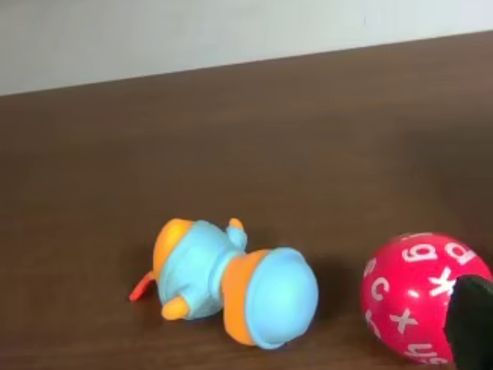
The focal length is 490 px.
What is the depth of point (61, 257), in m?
0.36
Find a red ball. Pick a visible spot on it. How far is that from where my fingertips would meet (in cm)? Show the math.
Where the fingertips would meet: at (214, 304), depth ≈ 9.5 cm
Red ball: at (414, 270), depth ≈ 23.3 cm
Ahead = object depth - fingertip depth = 23.3 - 9.5 = 13.8 cm
Right of the fingertips ≈ 9.4 cm
Down from the fingertips ≈ 3.3 cm
Total distance = √(ahead² + right² + down²) = √(13.8² + 9.4² + 3.3²) = 17.0 cm
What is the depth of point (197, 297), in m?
0.28
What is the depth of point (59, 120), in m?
0.56
